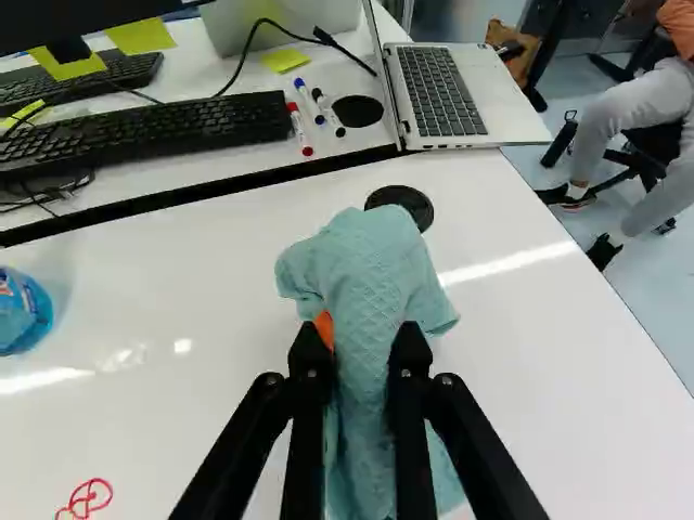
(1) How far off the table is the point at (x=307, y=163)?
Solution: 0.0 cm
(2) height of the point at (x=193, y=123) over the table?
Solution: 2.9 cm
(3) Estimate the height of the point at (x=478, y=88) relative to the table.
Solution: 1.6 cm
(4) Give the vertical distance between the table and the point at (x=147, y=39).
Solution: 10.2 cm
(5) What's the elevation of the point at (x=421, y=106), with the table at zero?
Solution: 1.7 cm
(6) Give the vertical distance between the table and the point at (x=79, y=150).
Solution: 3.5 cm
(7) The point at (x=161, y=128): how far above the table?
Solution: 3.2 cm
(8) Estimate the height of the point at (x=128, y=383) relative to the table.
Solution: 0.0 cm
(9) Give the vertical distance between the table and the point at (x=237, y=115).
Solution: 2.7 cm
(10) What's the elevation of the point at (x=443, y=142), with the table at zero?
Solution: 1.7 cm
